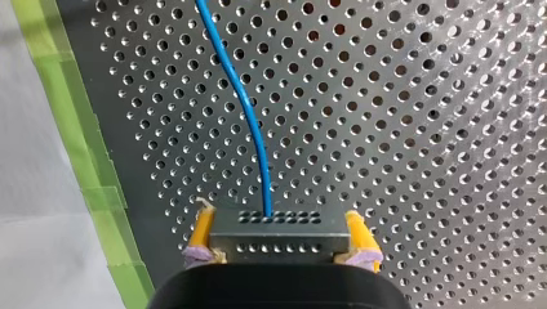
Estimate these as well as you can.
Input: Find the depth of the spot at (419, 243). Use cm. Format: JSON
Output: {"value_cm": 35.9}
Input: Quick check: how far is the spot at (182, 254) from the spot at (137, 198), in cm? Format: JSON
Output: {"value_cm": 7.3}
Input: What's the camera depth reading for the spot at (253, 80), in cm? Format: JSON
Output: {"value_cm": 31.7}
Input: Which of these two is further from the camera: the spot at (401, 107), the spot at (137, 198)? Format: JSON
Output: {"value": "spot at (137, 198)"}
